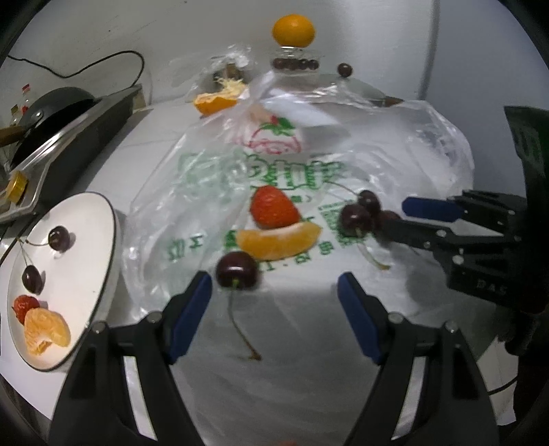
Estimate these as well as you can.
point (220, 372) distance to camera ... 10 centimetres
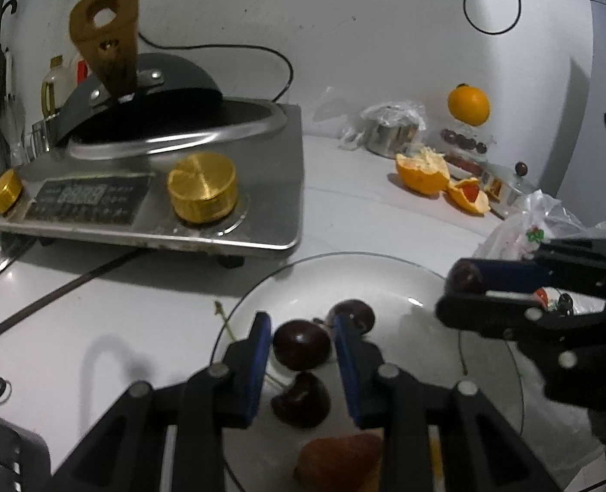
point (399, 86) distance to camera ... 51 centimetres
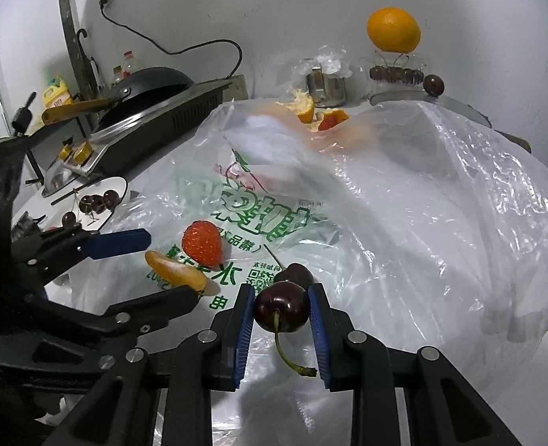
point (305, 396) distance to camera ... 11 centimetres
